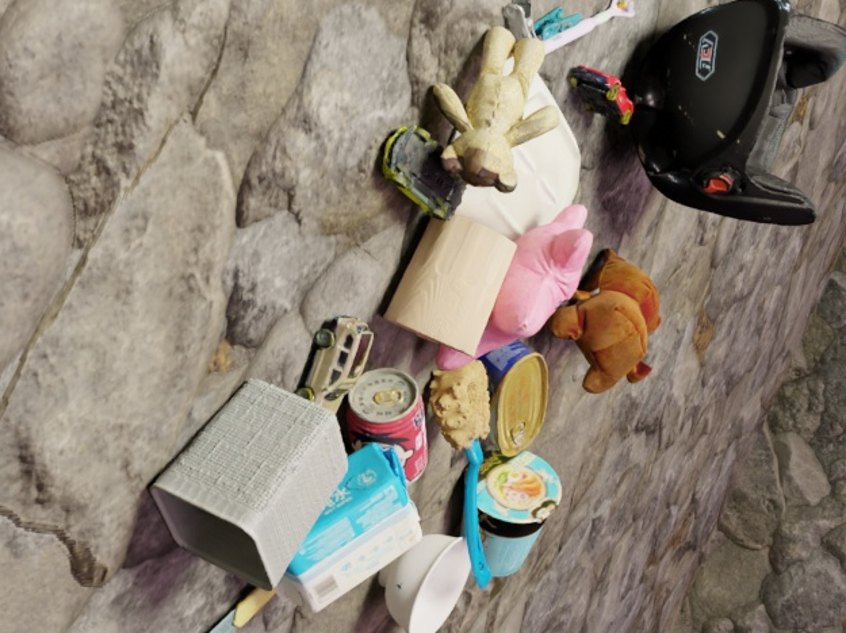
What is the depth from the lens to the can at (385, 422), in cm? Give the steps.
Edges: (408, 374), (408, 482)
Physical size across the line of sight ≈ 9.4 cm
Apparent size = 482 - 374 = 108 px
Focal length ≈ 1240 px
Distance = focal length * physical size / apparent size = 1240 * 9.4 / 108 = 107.9 cm
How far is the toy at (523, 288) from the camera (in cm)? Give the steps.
Edges: (575, 204), (459, 367)
Physical size across the line of sight ≈ 18.3 cm
Apparent size = sqrt((575 - 459)^2 + (367 - 204)^2) = 200 px
Distance = focal length * physical size / apparent size = 1240 * 18.3 / 200 = 113.5 cm
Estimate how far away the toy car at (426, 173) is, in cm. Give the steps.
Edges: (385, 137), (459, 204)
Physical size across the line of sight ≈ 8.0 cm
Apparent size = sqrt((459 - 385)^2 + (204 - 137)^2) = 100 px
Distance = focal length * physical size / apparent size = 1240 * 8.0 / 100 = 99.2 cm
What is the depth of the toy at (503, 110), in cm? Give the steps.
Edges: (501, 26), (501, 192)
Physical size across the line of sight ≈ 13.4 cm
Apparent size = 192 - 26 = 166 px
Distance = focal length * physical size / apparent size = 1240 * 13.4 / 166 = 100.1 cm
